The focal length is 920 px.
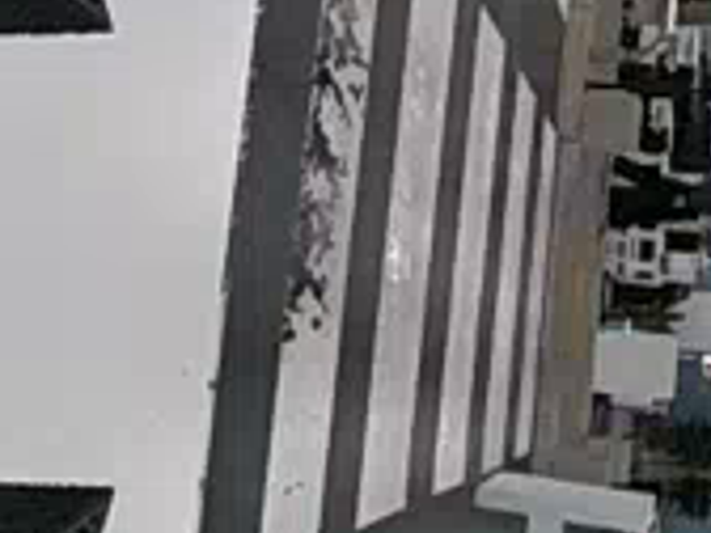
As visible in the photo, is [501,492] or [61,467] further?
[501,492]

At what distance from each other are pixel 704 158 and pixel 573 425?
3925mm

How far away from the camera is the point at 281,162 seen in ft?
7.883

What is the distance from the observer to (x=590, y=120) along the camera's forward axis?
664.5 centimetres

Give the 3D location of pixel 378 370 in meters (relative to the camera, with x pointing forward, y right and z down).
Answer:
(3.226, 0.089, 0.362)

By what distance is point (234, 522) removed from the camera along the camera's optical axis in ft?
7.597

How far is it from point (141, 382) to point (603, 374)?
8.295 metres

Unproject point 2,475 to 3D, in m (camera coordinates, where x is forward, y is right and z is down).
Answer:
(0.458, -0.168, 0.101)

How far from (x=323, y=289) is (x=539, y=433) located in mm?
4146

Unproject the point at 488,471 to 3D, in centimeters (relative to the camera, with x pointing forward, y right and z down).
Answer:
(497.1, 73.4, 111.7)

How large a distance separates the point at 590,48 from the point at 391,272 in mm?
4226

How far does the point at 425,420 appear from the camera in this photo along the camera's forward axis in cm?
379.8

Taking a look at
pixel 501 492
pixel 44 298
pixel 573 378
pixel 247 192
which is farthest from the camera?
pixel 573 378

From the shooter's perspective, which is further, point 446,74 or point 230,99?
point 446,74

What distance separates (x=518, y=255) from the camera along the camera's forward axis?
532.2 cm

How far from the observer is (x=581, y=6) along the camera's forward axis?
6.534 meters

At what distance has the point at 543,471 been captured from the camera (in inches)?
257.68

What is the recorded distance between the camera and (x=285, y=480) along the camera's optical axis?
2564 mm

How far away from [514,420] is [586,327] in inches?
85.87

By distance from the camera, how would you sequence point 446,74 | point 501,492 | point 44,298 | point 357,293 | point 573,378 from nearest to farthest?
1. point 44,298
2. point 357,293
3. point 446,74
4. point 501,492
5. point 573,378

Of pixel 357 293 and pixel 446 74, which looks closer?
pixel 357 293

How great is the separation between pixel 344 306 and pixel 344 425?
0.382 meters

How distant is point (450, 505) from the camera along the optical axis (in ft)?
14.111
